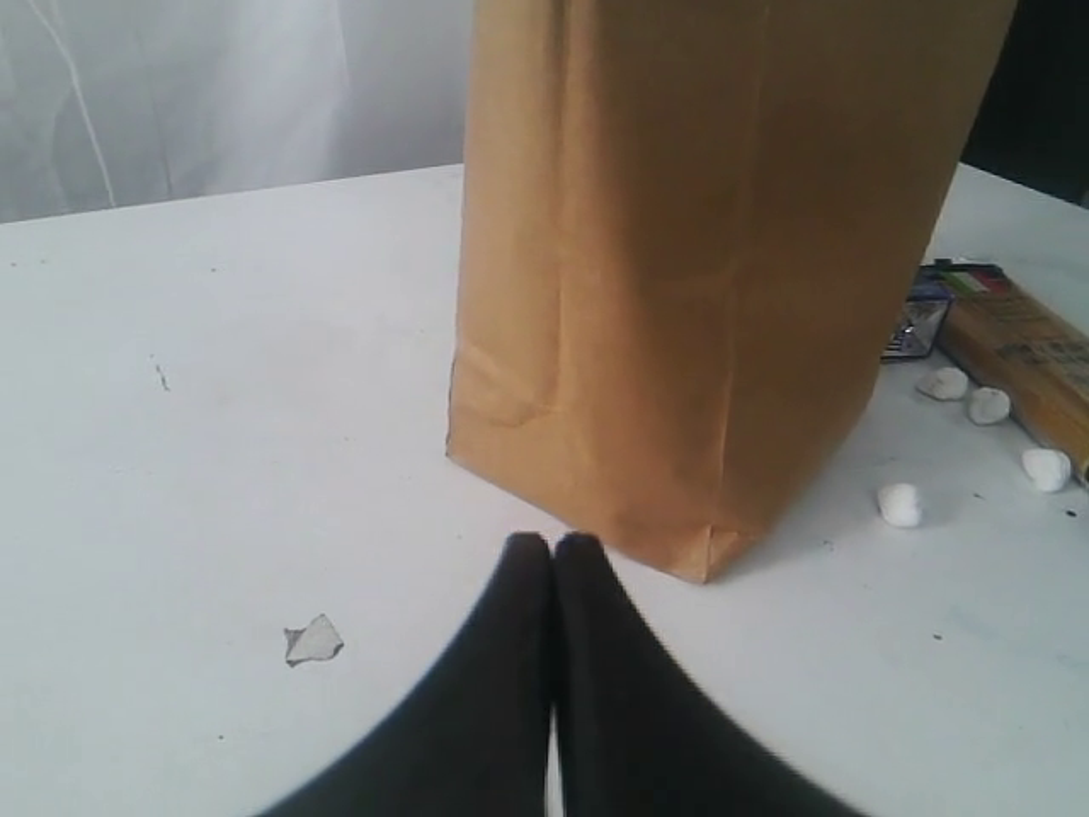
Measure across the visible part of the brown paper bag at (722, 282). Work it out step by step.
True size ≈ 19.3 cm
Endpoints: (464, 267), (904, 294)
Size in pixels = √((904 - 464)² + (294 - 267)²) = 441 px
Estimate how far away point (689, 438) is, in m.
0.325
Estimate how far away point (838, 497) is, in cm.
40.9
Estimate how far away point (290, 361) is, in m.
0.486
